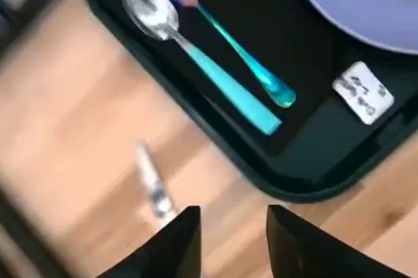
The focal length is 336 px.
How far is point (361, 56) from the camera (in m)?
0.32
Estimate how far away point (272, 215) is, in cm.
10.1
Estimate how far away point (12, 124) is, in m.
0.39
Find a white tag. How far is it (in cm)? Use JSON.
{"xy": [362, 90], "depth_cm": 31.4}
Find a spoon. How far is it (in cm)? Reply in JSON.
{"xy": [144, 6], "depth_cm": 33.6}
